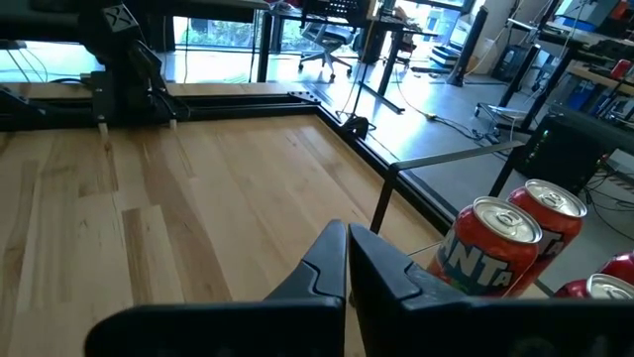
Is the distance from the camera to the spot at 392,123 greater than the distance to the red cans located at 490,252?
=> yes
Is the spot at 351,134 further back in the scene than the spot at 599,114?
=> no
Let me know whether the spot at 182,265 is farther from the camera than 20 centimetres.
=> yes
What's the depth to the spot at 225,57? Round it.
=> approx. 353 centimetres
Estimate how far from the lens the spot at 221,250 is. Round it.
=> approx. 38 centimetres
